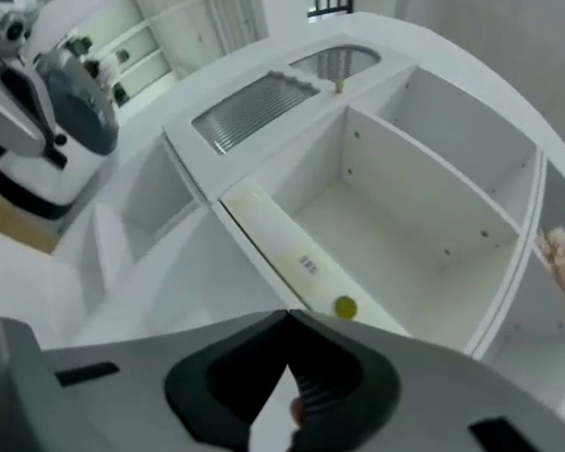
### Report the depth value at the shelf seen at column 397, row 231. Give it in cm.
43.4 cm, roughly.

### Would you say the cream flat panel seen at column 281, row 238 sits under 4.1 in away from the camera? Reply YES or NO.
NO.

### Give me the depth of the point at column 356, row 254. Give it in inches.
Estimated at 17.2 in.

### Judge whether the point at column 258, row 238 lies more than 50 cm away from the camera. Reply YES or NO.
NO.

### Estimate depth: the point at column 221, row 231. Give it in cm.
Looks like 34.1 cm.

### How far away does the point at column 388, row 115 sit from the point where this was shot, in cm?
I'd estimate 44.7 cm.

